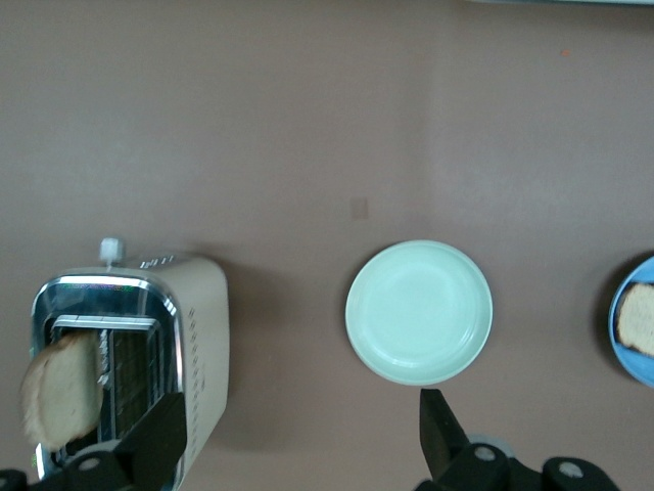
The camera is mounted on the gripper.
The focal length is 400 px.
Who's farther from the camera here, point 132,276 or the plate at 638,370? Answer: The plate at 638,370
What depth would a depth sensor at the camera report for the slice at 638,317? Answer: 0.535 m
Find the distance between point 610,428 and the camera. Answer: 0.573 m
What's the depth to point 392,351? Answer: 0.560 m
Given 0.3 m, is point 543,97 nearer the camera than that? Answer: Nope
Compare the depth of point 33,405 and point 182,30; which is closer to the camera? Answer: Point 33,405
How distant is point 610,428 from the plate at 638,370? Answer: 0.099 m
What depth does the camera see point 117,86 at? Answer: 0.541 m
